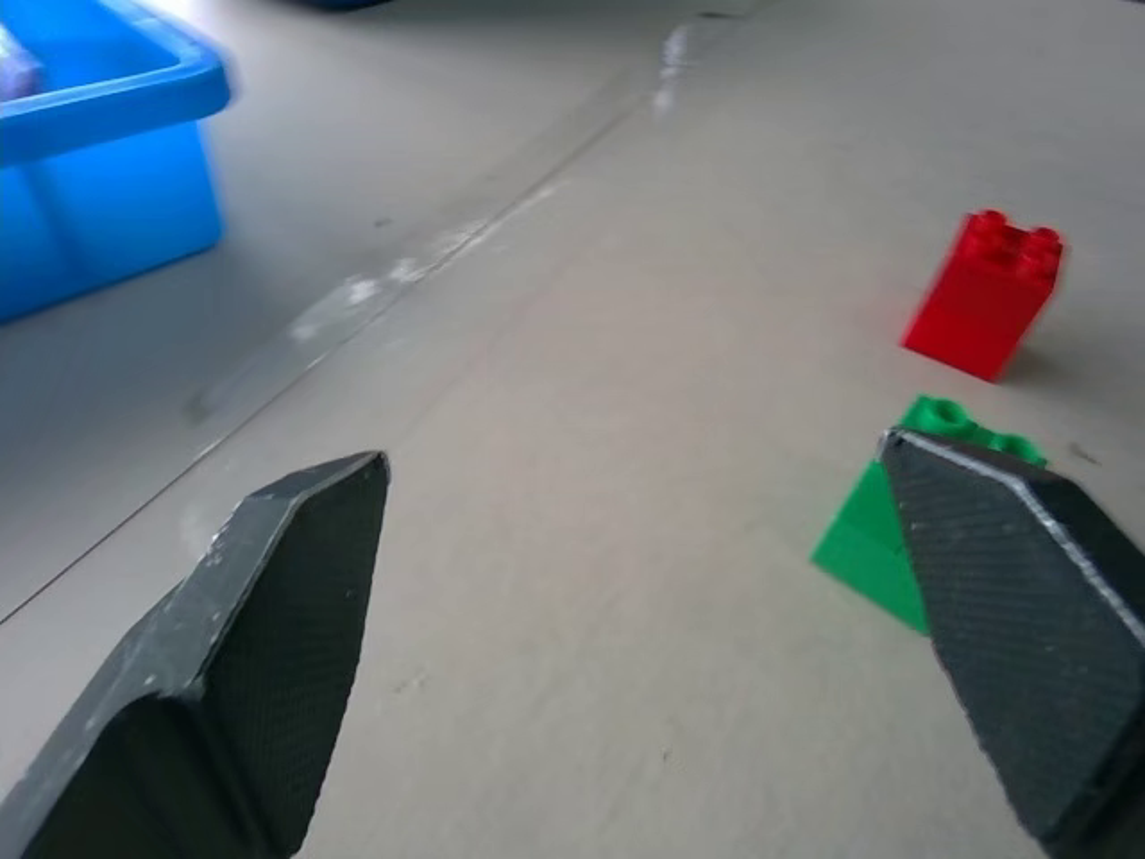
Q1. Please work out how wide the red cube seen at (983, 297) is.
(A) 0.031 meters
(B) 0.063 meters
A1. A

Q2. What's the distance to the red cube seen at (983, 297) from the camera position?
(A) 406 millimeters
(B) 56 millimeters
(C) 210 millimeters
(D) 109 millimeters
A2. C

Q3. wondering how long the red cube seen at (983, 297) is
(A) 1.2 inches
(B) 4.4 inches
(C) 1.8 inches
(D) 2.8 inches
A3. C

